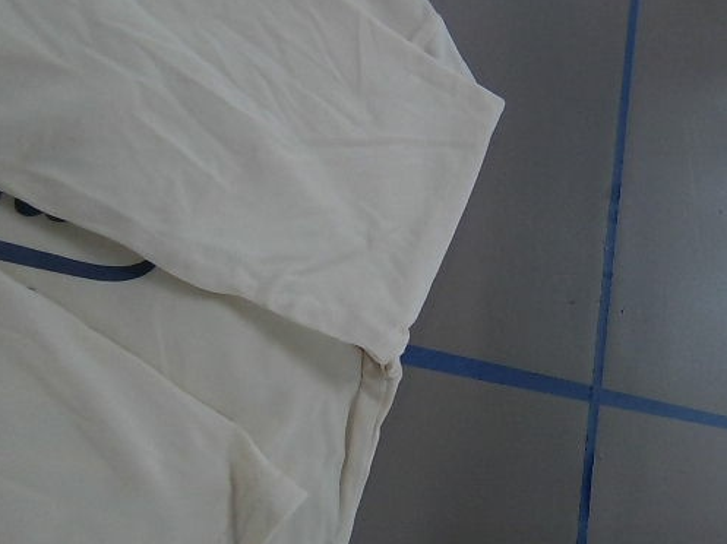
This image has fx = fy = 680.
Say which is nearer to the lens: pixel (88, 511) or pixel (628, 275). Pixel (88, 511)
I'd like to know which is nearer the camera: pixel (515, 335) or pixel (623, 24). Pixel (515, 335)
What distance separates pixel (468, 515) from the camera (inches)? Say it as you would aloud. Thirteen inches
